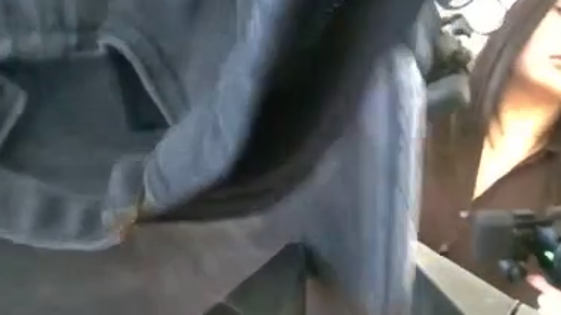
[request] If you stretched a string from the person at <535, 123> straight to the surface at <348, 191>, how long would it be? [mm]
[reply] 654 mm
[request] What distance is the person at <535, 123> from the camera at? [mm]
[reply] 648 mm
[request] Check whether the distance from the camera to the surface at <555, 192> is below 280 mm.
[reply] No
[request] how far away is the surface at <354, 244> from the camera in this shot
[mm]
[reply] 91 mm
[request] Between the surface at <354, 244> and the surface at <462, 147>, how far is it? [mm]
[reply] 626 mm
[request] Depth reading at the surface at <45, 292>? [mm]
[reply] 157 mm
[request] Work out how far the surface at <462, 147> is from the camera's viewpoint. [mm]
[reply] 667 mm
